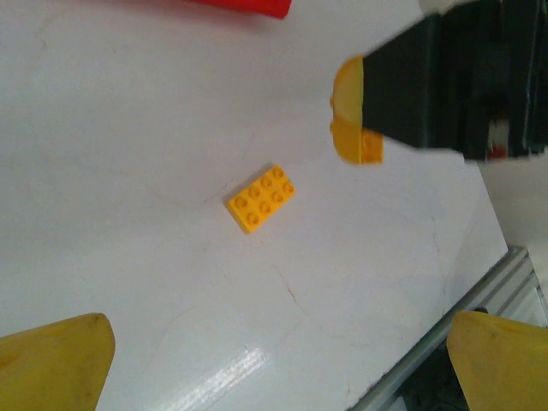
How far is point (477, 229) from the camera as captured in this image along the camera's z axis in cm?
50.3

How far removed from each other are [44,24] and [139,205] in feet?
0.449

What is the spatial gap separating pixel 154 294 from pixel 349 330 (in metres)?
0.188

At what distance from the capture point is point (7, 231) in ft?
0.629

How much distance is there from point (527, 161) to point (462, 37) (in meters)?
0.531

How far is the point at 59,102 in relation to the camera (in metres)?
0.221

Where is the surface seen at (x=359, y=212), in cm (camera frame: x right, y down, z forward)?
(9.1, 0.8, 36.2)

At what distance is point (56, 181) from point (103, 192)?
0.027 meters

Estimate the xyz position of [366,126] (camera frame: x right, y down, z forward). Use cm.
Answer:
(4.7, -4.0, 17.2)

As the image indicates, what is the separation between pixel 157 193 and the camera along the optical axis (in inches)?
9.66

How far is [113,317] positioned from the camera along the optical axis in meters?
0.213

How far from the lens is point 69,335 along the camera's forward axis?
0.252 ft

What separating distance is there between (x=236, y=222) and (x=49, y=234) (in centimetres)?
12.8

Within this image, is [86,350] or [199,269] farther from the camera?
[199,269]

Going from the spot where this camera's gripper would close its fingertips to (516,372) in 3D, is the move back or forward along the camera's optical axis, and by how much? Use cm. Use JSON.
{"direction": "back", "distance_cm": 2.5}

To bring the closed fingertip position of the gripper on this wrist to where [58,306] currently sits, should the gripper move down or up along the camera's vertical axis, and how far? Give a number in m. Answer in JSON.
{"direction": "down", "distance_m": 0.026}

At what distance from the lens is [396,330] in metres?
0.356

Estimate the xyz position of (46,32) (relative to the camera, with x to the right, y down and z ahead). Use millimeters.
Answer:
(-154, -116, 226)

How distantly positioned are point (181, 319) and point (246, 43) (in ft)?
0.836

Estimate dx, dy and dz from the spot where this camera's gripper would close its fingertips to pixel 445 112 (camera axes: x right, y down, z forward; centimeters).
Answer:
(7.5, -7.6, 5.5)

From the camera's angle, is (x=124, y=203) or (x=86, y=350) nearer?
(x=86, y=350)

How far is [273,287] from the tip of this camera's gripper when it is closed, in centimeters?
19.3

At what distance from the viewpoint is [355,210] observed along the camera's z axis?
0.360 m

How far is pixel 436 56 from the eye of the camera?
14.7cm

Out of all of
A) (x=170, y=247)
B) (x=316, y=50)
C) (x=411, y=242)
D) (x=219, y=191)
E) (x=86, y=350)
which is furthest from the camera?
(x=411, y=242)

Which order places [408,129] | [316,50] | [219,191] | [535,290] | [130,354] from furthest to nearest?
[535,290]
[316,50]
[219,191]
[130,354]
[408,129]

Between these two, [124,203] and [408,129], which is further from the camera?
[124,203]
